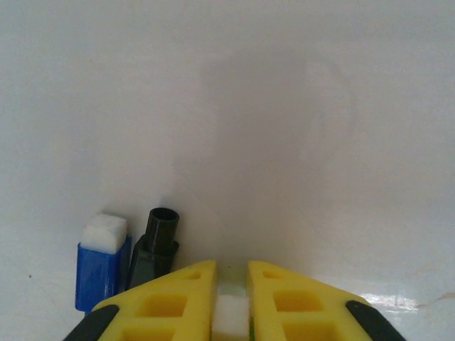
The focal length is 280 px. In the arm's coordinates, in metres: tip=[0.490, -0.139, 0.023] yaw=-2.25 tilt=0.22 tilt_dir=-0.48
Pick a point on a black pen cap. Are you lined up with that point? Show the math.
Black pen cap: pixel (158, 245)
Spot straight below the gripper: (232, 274)
Gap right in the picture ≈ -0.021 m
Gap up in the picture ≈ 0.015 m
Picture right, in the arm's axes = (cos(yaw), sin(yaw)) = (cos(-2.25), sin(-2.25)) = (-0.628, -0.778)
Picture up, in the arm's axes = (-sin(yaw), cos(yaw)) = (0.778, -0.628)
Move = gap right · picture right + gap up · picture up = -0.021 · (-0.628, -0.778) + 0.015 · (0.778, -0.628) = (0.025, 0.007) m
New position = tip + move = (0.490, -0.139) + (0.025, 0.007) = (0.515, -0.132) m
Distance to move = √(0.025² + 0.007²) = 0.026 m
Lined up (within 0.02 m)? 0.026 ≥ 0.02, so no
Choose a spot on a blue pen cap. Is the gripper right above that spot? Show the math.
Blue pen cap: pixel (103, 273)
Spot straight below the gripper: (232, 274)
Gap right in the picture ≈ -0.038 m
Gap up in the picture ≈ 0.006 m
Picture right, in the arm's axes = (cos(yaw), sin(yaw)) = (cos(-2.25), sin(-2.25)) = (-0.628, -0.778)
Picture up, in the arm's axes = (-sin(yaw), cos(yaw)) = (0.778, -0.628)
Move = gap right · picture right + gap up · picture up = -0.038 · (-0.628, -0.778) + 0.006 · (0.778, -0.628) = (0.029, 0.026) m
New position = tip + move = (0.490, -0.139) + (0.029, 0.026) = (0.519, -0.113) m
Distance to move = √(0.029² + 0.026²) = 0.039 m
Lined up (within 0.02 m)? 0.039 ≥ 0.02, so no
